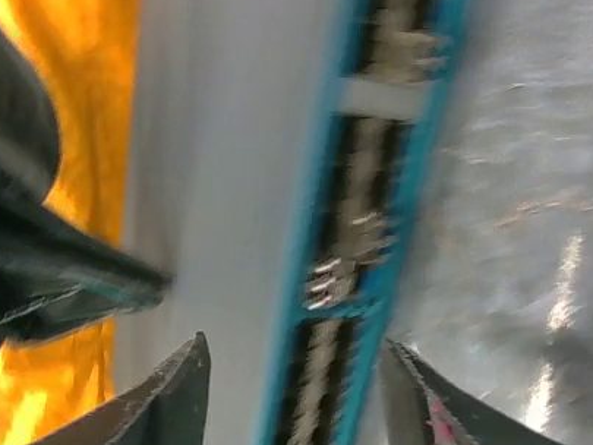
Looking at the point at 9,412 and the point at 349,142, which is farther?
the point at 9,412

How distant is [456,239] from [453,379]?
0.041m

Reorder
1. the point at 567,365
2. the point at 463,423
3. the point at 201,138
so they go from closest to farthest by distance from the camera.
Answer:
the point at 463,423, the point at 567,365, the point at 201,138

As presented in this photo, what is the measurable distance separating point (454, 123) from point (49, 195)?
0.384 meters

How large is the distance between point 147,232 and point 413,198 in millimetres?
223

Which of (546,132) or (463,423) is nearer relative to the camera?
(463,423)

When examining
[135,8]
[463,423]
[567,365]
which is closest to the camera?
[463,423]

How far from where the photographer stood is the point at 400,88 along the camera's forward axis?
6.41 inches

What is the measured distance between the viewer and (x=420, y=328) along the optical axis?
0.588 feet

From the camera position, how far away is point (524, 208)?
0.475 ft

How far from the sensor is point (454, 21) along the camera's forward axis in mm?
164

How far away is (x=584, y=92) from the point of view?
131 mm

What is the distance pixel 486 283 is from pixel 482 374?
0.025 meters

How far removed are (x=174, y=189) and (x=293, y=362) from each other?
0.153 meters

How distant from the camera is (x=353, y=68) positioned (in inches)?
6.14

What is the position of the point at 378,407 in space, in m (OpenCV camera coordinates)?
(0.029, 0.066, 0.198)

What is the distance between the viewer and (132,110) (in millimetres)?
403

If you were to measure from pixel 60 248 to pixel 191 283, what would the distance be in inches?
2.70

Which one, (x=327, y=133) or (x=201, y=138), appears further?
(x=201, y=138)

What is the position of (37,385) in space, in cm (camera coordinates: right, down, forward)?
(-22.7, 14.3, 49.0)

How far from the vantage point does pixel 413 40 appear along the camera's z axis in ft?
0.523

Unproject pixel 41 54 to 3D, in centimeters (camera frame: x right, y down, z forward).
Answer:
(-19.1, -12.5, 44.1)

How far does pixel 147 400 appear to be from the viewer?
0.099 meters
